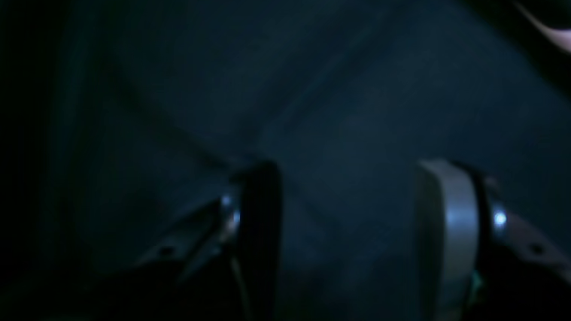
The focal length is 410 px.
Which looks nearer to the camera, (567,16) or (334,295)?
(567,16)

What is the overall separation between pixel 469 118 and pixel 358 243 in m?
0.087

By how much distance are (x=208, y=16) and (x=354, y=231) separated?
131 mm

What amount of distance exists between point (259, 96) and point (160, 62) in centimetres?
5.6

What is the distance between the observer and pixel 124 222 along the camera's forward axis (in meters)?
0.260

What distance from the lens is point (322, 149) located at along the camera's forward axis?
21.4cm

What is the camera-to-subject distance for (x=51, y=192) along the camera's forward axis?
0.275 metres

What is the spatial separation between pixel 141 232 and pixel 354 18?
0.172 meters

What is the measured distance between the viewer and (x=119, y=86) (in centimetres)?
24.4

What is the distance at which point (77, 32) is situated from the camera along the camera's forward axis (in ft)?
0.814

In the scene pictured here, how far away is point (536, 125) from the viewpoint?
7.16 inches

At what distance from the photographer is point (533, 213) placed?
0.616ft

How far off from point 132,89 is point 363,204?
0.454 ft

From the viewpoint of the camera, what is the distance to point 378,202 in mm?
210

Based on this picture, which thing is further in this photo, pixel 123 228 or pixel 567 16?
pixel 123 228

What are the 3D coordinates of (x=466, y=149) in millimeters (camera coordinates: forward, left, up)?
(192, -89, 6)

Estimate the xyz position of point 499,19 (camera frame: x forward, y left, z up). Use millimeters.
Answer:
(180, -97, 64)

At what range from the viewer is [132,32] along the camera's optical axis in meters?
0.236

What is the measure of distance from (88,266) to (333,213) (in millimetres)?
165

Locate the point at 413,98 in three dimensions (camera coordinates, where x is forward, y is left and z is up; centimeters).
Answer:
(19.5, -6.2, 3.0)

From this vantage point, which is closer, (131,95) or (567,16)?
(567,16)
